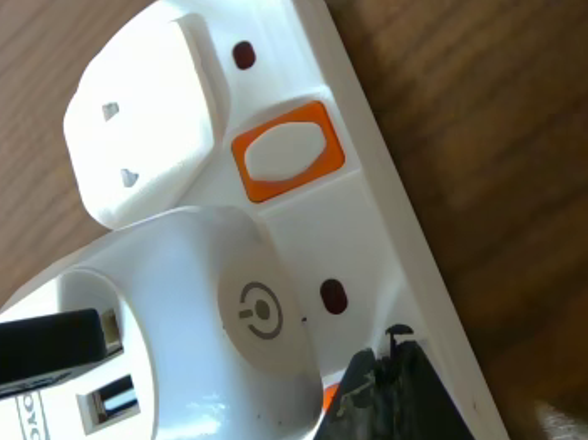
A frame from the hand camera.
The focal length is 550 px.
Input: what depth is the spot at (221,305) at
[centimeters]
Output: 8.3
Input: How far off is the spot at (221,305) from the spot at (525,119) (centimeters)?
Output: 6.9
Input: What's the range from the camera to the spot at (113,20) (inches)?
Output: 7.3
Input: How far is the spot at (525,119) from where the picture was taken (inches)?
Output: 4.1
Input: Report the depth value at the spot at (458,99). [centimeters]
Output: 11.3
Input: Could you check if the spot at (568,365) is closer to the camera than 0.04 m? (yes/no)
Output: No.
